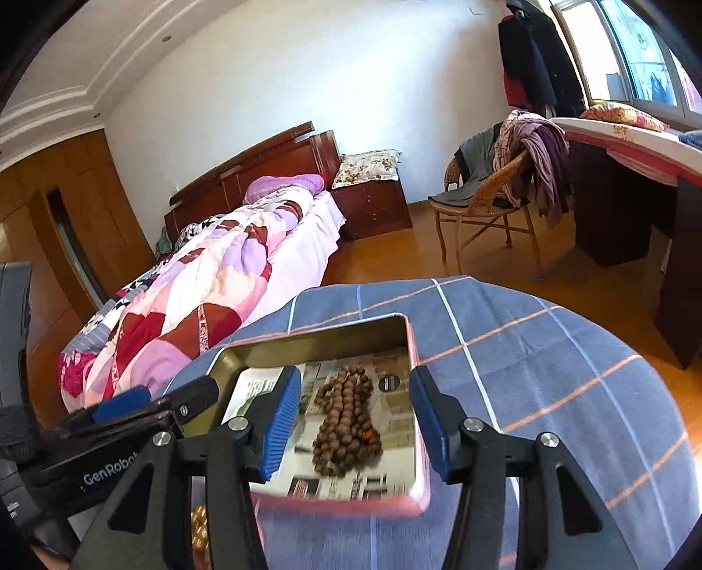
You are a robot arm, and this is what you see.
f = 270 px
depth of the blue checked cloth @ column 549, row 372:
16.0 cm.
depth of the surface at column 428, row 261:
153.4 cm.
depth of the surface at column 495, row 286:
25.5 cm.
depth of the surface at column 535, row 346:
18.3 cm.
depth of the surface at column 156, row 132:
193.9 cm.
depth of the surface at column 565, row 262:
109.1 cm.
